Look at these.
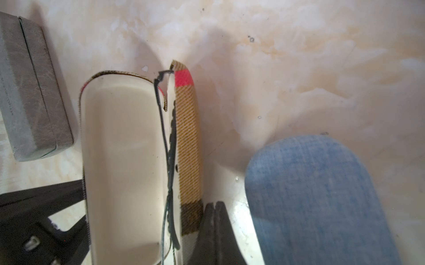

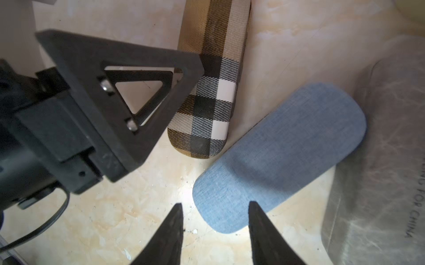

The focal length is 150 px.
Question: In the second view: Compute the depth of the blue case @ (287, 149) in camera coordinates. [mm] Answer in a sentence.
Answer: The depth of the blue case @ (287, 149) is 117 mm.

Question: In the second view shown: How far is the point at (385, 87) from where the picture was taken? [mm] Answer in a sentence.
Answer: Looking through the camera, the point at (385, 87) is about 103 mm away.

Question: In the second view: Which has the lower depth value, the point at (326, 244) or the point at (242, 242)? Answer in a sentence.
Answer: Comparing the point at (326, 244) and the point at (242, 242), the smaller distance from the camera belongs to the point at (326, 244).

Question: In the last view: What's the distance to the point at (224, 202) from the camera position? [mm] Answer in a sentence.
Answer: The z-distance from the camera to the point at (224, 202) is 135 mm.

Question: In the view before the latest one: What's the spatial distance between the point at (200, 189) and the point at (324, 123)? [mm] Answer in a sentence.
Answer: Between the point at (200, 189) and the point at (324, 123), the distance is 88 mm.

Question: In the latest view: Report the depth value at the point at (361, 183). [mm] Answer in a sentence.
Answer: Relative to the camera, the point at (361, 183) sits at a depth of 108 mm.

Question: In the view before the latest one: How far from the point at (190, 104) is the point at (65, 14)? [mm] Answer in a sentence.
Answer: The distance separating the point at (65, 14) and the point at (190, 104) is roughly 234 mm.

